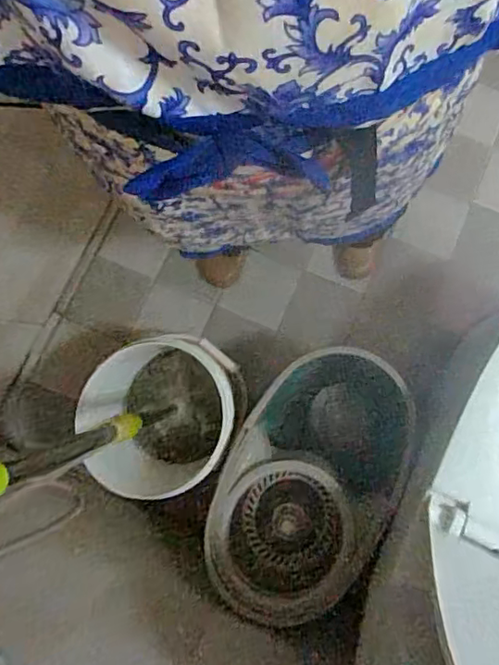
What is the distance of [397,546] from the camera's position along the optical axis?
3.091ft

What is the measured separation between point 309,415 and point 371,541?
0.238 meters

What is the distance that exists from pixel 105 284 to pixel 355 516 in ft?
2.452

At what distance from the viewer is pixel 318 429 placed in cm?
107.7

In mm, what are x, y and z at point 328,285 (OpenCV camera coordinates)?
(182, -115, 1226)

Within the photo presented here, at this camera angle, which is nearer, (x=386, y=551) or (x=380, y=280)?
(x=386, y=551)

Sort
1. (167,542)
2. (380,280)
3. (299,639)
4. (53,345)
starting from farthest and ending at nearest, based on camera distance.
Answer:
(53,345) → (380,280) → (167,542) → (299,639)

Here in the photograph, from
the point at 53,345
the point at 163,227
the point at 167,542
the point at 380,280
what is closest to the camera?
the point at 163,227

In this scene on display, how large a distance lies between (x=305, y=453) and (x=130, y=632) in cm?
36.0

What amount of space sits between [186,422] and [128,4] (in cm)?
103.5

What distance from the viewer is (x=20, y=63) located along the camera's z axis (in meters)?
0.199

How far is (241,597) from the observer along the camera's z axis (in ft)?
3.263

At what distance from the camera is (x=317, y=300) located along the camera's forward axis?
1.232 metres

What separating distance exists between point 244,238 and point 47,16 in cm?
51.1

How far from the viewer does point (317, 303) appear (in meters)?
1.231

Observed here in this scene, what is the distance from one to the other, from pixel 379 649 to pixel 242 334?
0.619m

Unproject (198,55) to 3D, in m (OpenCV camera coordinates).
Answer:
(-0.014, -0.082, 0.155)

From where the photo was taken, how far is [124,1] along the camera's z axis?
141mm

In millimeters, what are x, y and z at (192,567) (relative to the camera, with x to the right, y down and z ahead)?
(-76, 362, 1025)

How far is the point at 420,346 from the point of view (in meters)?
1.180

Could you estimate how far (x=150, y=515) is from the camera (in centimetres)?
105.6

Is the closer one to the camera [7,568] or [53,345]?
[7,568]
